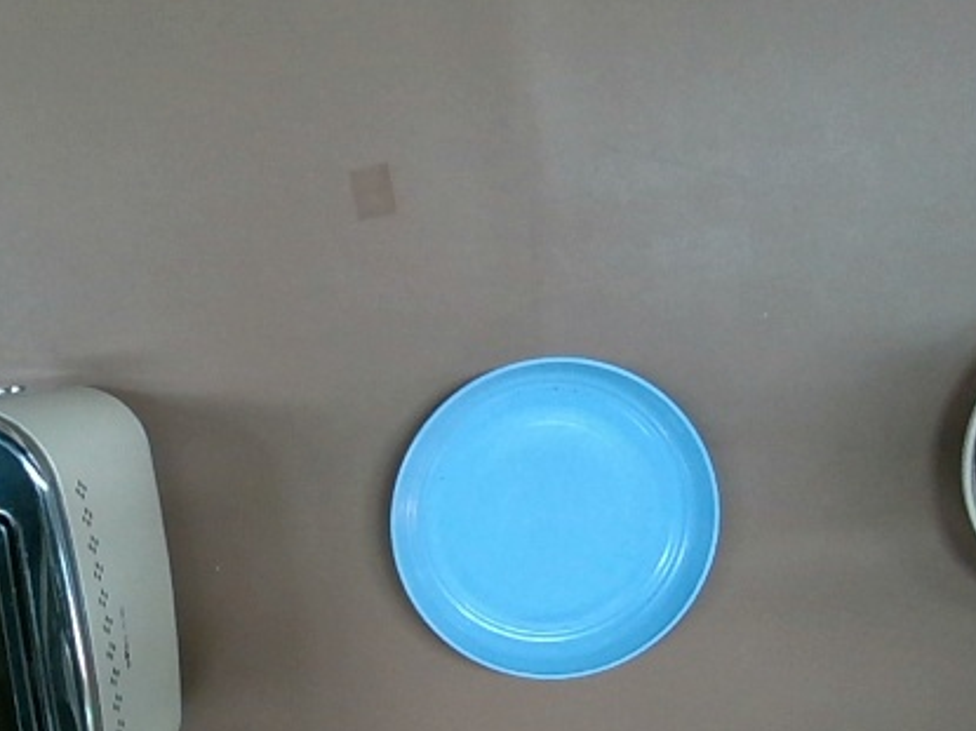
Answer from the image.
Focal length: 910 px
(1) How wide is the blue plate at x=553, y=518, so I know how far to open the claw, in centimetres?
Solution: Something like 20.0 centimetres.
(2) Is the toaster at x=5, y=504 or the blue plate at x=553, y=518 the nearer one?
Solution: Closer: the toaster
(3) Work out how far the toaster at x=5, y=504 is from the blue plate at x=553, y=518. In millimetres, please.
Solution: The distance is about 325 millimetres.
